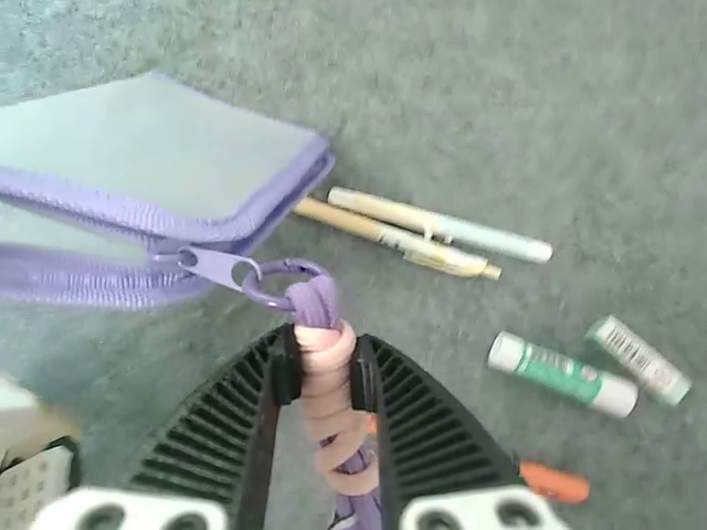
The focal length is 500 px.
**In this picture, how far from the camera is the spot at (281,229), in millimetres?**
313 millimetres

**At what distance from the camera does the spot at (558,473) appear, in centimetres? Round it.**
28 centimetres

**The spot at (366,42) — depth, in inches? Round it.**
14 inches

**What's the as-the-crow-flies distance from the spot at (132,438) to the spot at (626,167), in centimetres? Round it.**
35 centimetres

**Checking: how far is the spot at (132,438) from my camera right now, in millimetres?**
286 millimetres

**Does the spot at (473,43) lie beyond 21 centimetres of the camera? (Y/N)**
Y

